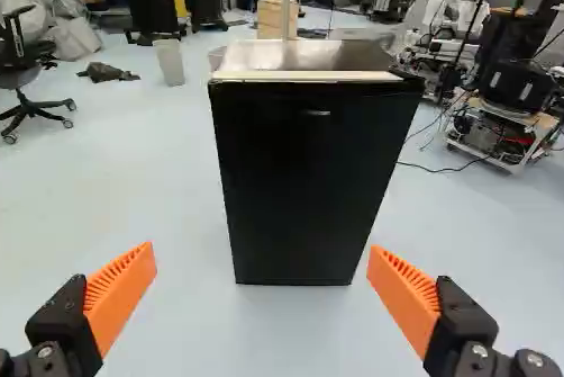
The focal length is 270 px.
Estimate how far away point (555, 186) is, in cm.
154.0
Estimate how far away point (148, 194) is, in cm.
146.0
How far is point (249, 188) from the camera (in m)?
0.741
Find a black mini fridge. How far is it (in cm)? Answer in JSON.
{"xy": [312, 116], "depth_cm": 59.8}
